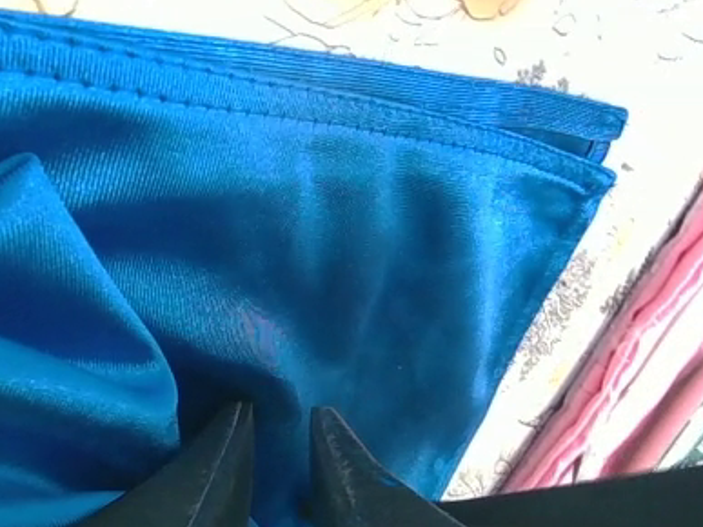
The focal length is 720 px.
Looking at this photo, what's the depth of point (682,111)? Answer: 9.3 inches
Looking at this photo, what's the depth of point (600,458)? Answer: 14.8 inches
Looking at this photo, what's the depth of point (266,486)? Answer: 6.4 inches
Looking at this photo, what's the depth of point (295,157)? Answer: 4.8 inches
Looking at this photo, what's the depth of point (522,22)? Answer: 6.1 inches
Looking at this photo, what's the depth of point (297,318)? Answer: 5.7 inches
